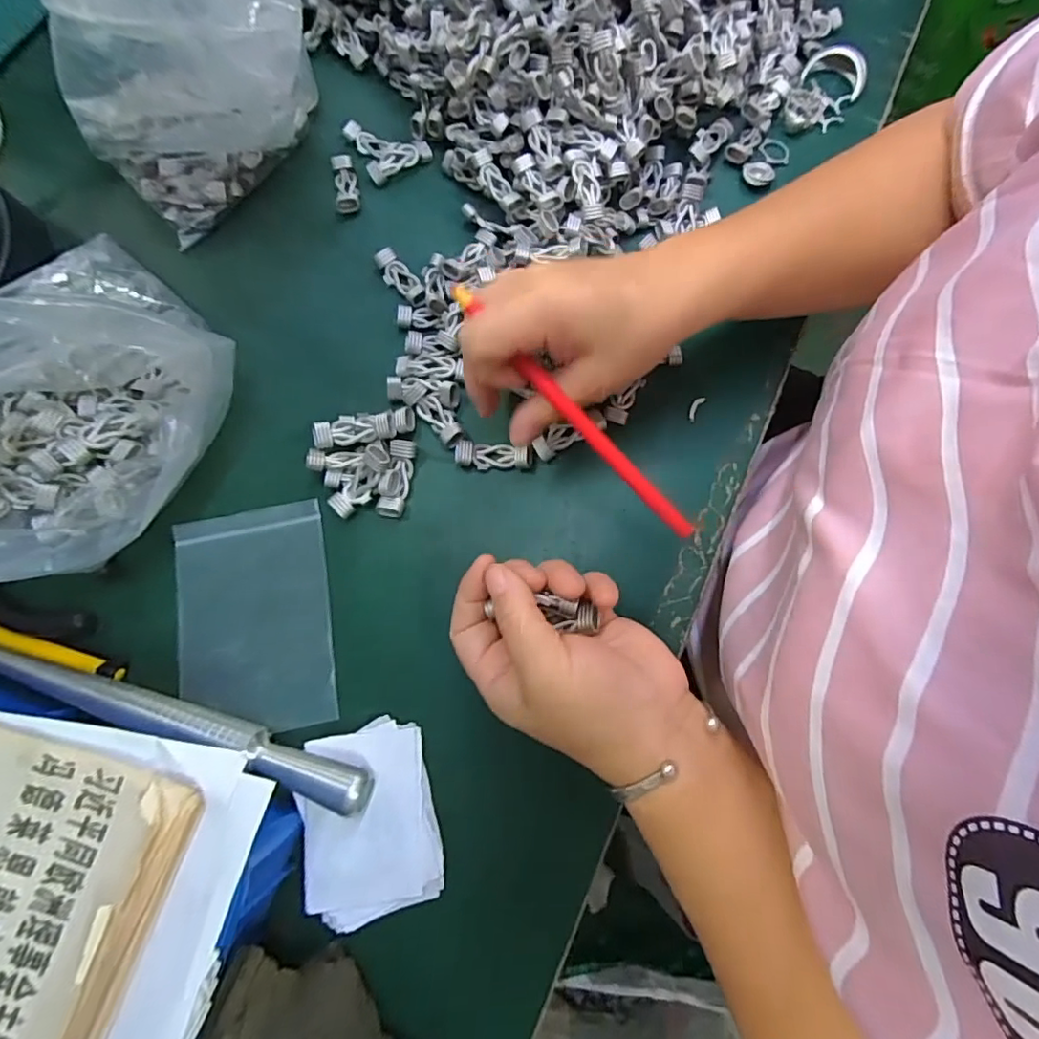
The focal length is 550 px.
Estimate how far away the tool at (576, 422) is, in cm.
27.8
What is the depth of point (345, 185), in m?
0.377
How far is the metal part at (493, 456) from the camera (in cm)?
33.1
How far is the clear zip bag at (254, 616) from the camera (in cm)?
30.4
